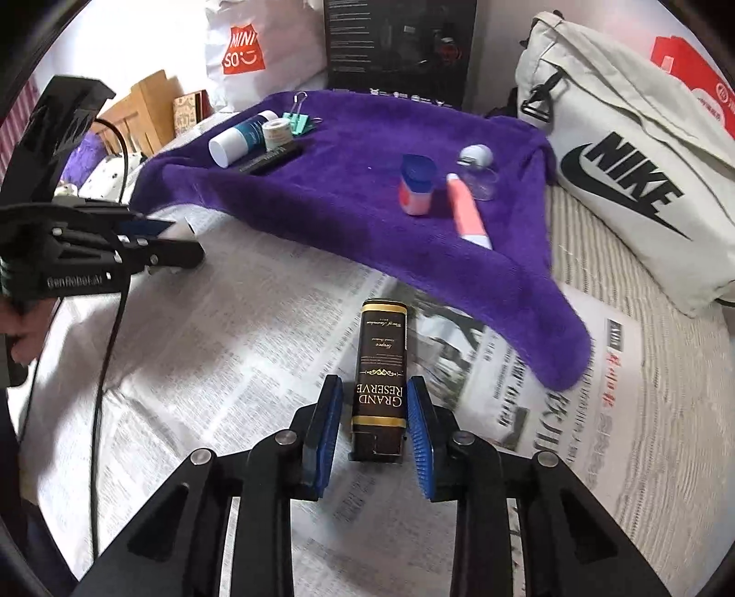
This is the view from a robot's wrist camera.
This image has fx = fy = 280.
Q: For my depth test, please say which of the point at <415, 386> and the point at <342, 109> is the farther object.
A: The point at <342, 109> is the farther one.
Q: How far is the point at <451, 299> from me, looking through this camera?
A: Somewhere near 0.146 m.
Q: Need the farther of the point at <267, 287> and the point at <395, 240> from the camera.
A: The point at <267, 287>, by depth.
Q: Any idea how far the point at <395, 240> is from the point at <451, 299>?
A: Straight line: 0.043 m.
